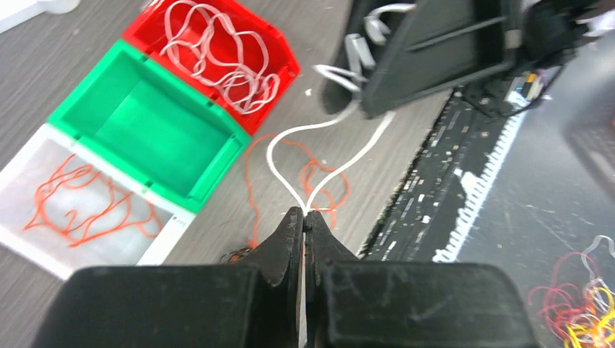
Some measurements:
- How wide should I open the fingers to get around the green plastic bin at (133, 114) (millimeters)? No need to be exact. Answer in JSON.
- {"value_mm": 119}
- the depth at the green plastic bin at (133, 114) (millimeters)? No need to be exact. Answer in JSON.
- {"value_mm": 416}
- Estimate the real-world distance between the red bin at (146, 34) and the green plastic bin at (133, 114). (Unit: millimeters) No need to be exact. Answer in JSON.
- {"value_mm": 106}
